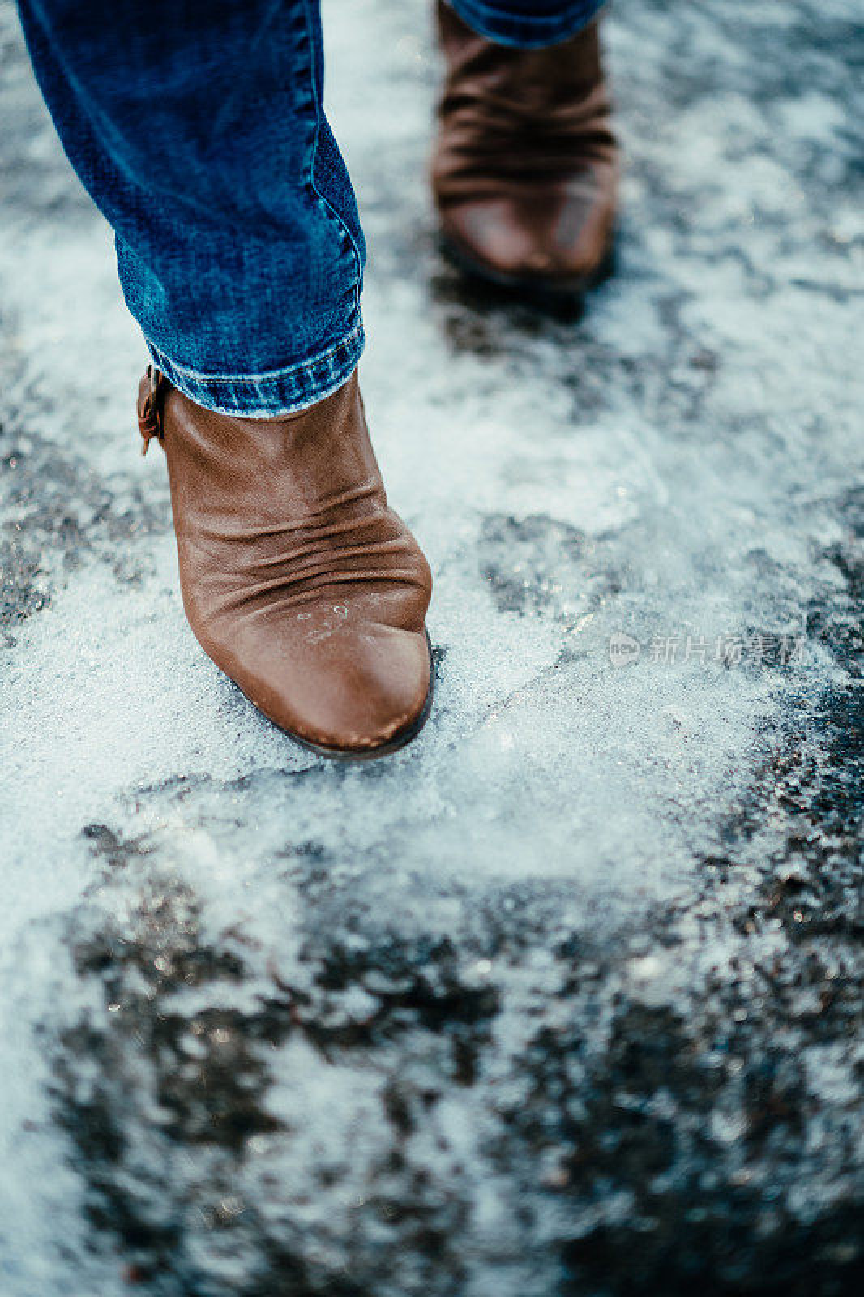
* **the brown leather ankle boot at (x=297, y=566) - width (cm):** 11.0
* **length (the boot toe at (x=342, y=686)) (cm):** 9.3
